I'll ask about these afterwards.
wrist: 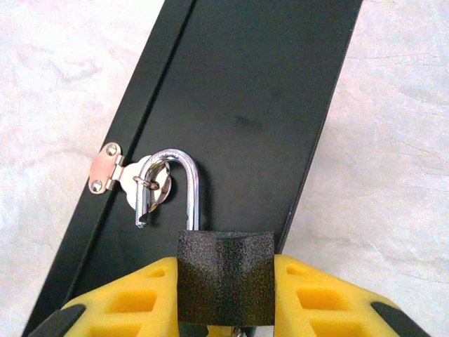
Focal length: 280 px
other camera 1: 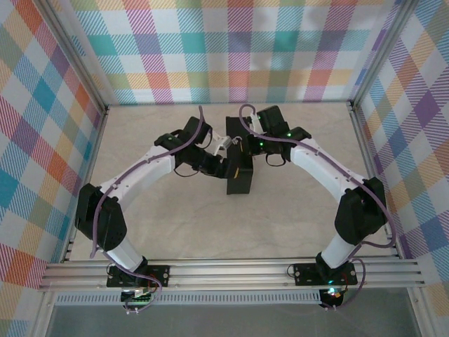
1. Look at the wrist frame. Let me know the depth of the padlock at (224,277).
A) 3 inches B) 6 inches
A
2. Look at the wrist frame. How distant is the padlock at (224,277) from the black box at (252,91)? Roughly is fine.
3 inches
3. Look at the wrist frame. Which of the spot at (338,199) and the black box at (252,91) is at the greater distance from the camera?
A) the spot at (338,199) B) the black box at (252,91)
A
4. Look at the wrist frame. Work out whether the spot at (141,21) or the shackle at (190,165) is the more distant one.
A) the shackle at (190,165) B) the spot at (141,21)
B
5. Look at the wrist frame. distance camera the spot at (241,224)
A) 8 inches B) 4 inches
B
